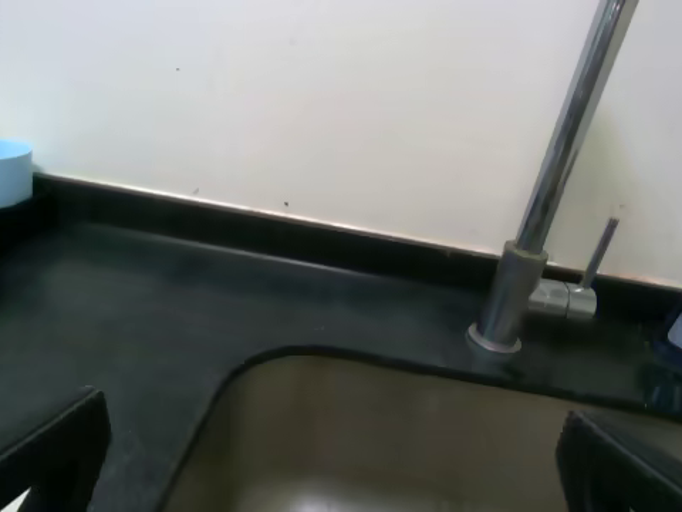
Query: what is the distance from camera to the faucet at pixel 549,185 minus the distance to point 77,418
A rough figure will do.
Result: 0.28 m.
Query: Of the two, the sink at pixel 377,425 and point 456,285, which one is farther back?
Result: Point 456,285.
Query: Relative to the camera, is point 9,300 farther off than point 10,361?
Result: Yes.
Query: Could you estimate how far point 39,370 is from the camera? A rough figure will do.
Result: 0.31 m.
